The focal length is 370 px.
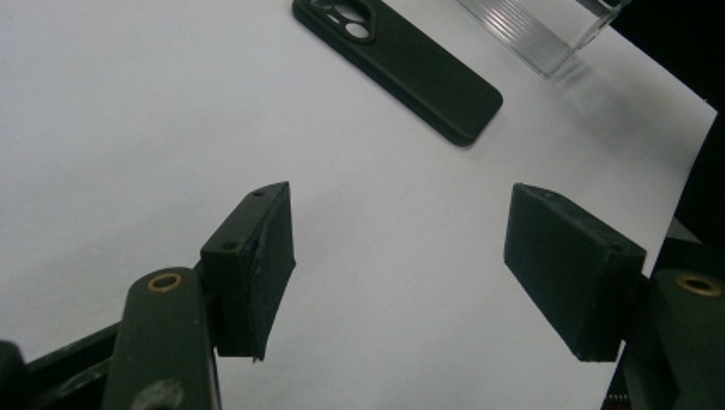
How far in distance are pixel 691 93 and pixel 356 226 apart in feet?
1.646

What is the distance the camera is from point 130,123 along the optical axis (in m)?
0.180

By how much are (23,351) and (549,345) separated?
22.8 centimetres

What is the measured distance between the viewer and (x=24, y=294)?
0.133 m

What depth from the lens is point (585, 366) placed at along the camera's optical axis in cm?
19.7

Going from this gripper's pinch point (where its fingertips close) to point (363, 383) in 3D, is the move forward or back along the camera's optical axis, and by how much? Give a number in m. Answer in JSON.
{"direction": "forward", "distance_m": 0.043}

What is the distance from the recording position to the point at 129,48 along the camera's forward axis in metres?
0.203

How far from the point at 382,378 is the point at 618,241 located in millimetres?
118

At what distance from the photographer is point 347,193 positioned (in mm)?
202

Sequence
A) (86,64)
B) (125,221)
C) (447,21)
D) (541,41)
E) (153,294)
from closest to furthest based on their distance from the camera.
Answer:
1. (153,294)
2. (125,221)
3. (86,64)
4. (447,21)
5. (541,41)

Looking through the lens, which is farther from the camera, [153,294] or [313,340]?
[313,340]

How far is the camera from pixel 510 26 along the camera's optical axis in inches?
14.63

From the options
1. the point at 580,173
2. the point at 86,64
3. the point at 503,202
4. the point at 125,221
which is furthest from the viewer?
the point at 580,173

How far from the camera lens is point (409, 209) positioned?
0.694ft

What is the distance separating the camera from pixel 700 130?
401 mm

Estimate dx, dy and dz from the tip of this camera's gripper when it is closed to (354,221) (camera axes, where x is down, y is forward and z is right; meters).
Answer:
(0.002, 0.083, -0.014)

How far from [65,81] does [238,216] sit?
6.40 inches

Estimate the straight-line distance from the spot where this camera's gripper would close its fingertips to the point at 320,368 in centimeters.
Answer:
7.9

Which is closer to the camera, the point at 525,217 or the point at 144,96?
the point at 525,217

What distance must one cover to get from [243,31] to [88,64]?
0.091 metres

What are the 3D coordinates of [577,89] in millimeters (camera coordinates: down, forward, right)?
(-110, 354, 208)

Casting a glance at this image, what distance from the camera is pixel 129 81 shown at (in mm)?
192

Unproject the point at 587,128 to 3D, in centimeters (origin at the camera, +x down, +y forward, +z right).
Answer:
(-6.6, 32.4, 20.0)

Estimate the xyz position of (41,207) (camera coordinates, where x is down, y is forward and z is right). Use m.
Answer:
(0.001, 0.149, -0.129)

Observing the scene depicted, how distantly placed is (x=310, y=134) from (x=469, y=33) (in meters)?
0.213

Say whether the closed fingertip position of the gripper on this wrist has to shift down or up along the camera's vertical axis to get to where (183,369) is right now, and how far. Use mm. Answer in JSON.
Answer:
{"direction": "down", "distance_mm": 16}

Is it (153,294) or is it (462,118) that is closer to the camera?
(153,294)
